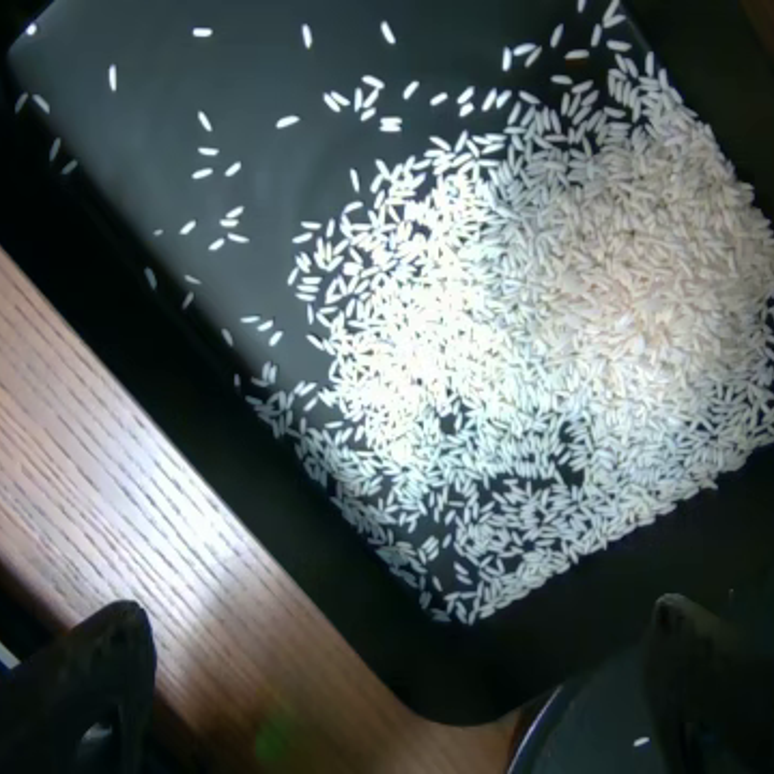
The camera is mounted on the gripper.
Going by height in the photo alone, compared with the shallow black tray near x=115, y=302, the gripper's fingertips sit lower.
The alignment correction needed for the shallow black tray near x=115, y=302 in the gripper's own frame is 3 inches to the left and 0 inches up.
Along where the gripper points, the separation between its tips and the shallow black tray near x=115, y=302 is 5 inches.
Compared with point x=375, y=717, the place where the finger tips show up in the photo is higher.
